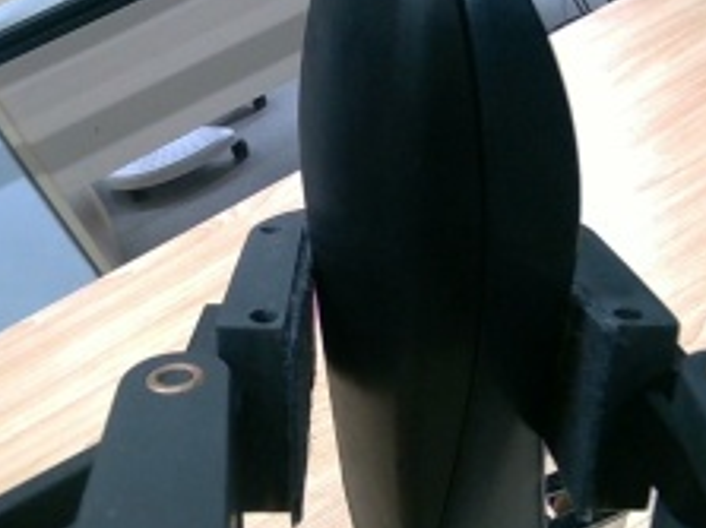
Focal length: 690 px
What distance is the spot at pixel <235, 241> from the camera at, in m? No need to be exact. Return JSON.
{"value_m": 0.53}
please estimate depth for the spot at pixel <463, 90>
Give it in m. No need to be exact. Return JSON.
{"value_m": 0.07}
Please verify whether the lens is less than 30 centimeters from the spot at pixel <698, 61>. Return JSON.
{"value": false}
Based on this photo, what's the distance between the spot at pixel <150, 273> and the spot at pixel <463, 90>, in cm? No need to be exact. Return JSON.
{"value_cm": 50}
